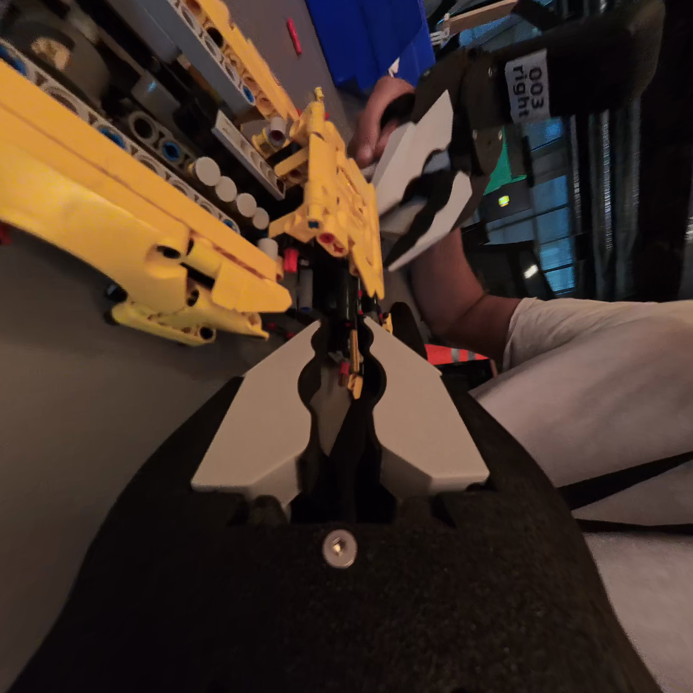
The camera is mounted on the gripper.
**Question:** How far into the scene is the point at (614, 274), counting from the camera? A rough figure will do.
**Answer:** 184 inches

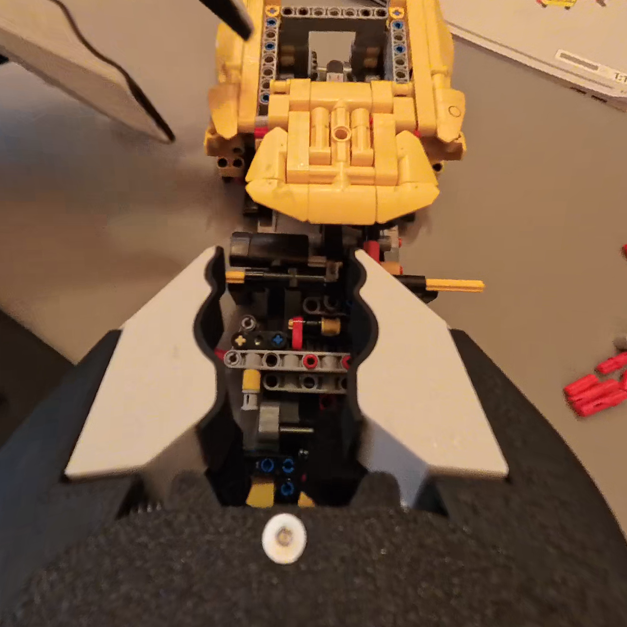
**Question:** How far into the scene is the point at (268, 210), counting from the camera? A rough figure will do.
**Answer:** 7 inches

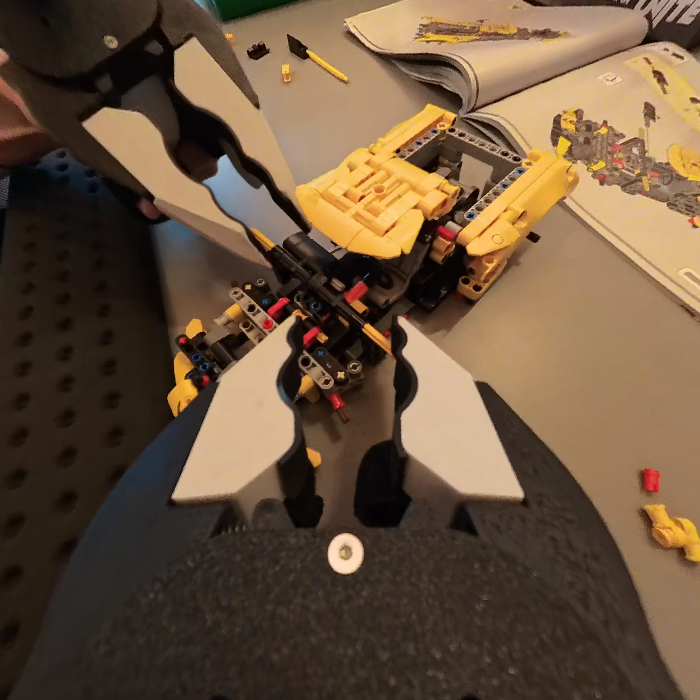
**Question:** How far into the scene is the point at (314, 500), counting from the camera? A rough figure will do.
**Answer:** 6 inches

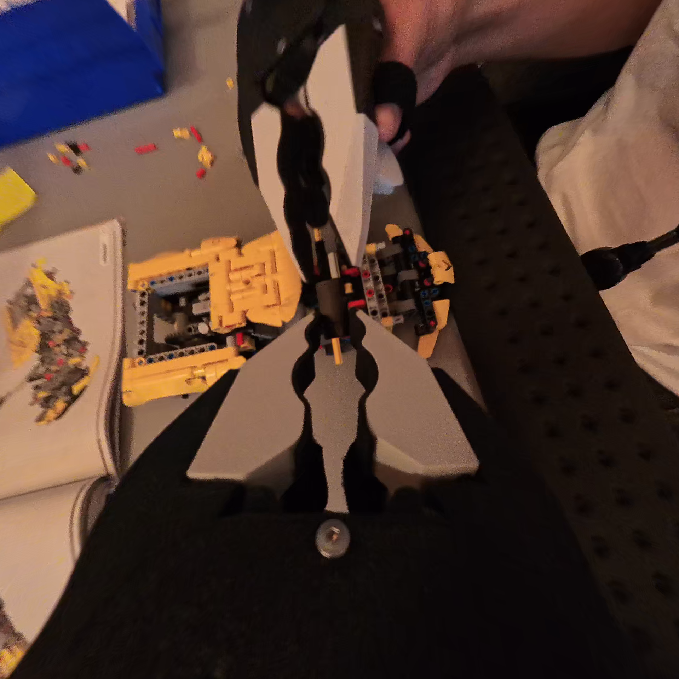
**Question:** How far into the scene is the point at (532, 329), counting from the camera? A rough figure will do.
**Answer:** 8 inches

